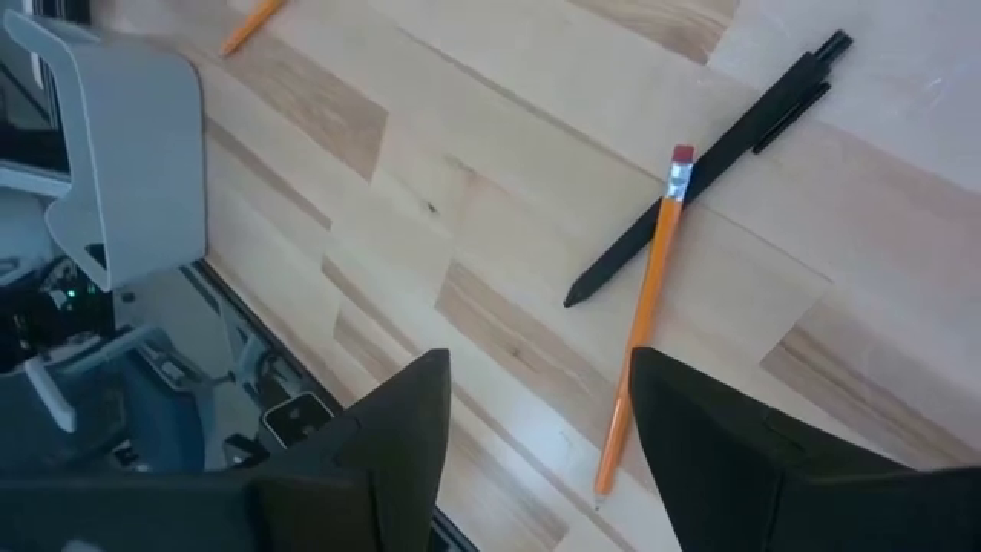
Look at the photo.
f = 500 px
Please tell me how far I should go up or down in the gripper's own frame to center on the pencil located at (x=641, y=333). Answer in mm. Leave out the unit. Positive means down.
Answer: 42
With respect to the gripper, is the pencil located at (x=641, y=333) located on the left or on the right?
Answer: right
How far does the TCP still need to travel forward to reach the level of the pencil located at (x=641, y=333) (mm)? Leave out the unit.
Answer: 98
